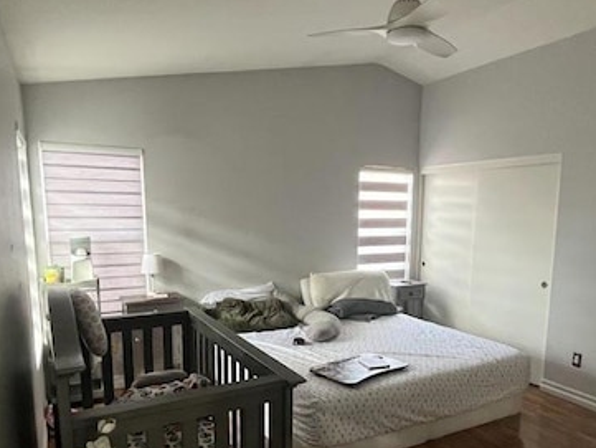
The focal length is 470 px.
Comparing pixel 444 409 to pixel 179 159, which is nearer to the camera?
pixel 444 409

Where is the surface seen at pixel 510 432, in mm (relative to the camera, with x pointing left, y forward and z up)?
(-1533, 3079, -1496)

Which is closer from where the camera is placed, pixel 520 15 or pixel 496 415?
pixel 496 415

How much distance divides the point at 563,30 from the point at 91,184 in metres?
4.09

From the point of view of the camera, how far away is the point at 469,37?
4302mm

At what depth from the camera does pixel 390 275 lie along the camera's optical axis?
5542 millimetres

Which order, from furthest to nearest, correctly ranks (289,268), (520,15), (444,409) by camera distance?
(289,268) → (520,15) → (444,409)

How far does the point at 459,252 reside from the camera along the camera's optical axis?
4941 mm

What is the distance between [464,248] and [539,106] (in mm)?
1543

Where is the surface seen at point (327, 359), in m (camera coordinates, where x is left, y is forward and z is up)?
(-0.22, 3.21, -0.97)

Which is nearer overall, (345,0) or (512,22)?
(345,0)

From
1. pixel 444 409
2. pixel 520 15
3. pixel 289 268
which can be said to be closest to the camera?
pixel 444 409

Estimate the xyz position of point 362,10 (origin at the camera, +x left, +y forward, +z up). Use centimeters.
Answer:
(-46, 337, 141)

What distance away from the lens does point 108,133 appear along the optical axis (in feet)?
13.9

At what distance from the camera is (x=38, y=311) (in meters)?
3.72

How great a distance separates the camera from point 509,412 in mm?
3282

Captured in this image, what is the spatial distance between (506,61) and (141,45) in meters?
3.17

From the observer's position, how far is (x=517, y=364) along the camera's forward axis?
3.18 meters

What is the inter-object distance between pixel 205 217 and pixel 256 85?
137cm

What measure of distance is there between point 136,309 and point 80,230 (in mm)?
861

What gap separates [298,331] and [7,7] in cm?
279

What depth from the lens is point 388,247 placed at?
5.48 m

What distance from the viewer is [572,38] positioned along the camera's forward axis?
3.85 meters
